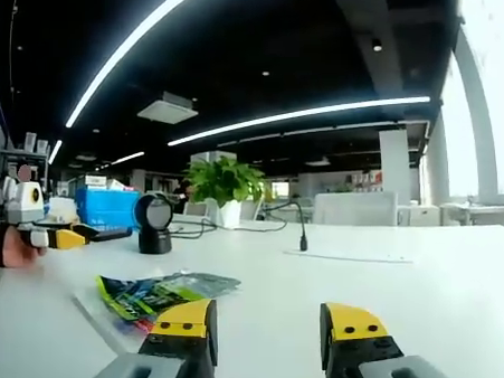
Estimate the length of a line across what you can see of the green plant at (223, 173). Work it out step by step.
Physical size ≈ 18.0 cm
Endpoints: (221, 158), (228, 200)
Apparent size = √((228 - 221)² + (200 - 158)²) = 43 px
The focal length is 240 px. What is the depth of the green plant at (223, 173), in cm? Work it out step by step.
Depth = focal length · physical size / apparent size = 240 · 18.0 / 43 = 100.5 cm
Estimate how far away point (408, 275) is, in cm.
32.6
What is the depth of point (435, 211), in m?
2.327
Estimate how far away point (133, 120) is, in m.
4.261
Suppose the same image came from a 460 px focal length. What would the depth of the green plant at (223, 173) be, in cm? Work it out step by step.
Depth = focal length · physical size / apparent size = 460 · 18.0 / 43 = 192.6 cm
